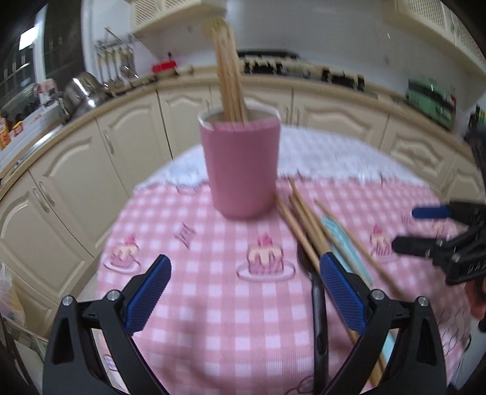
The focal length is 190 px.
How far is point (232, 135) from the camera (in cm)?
14.4
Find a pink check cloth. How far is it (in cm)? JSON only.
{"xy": [228, 328], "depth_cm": 12.8}
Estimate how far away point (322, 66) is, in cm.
60.2
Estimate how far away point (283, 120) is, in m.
0.742
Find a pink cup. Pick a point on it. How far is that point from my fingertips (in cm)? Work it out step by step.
Where the fingertips would meet: pixel (244, 252), depth ≈ 13.1 cm
Pink cup: pixel (240, 152), depth ≈ 15.6 cm
Forward = object depth - fingertip depth = 15.6 - 13.1 = 2.5 cm
Right of the fingertips ≈ -0.4 cm
Down from the fingertips ≈ -7.8 cm
Total distance = √(forward² + right² + down²) = √(2.5² + (-0.4)² + (-7.8)²) = 8.2 cm
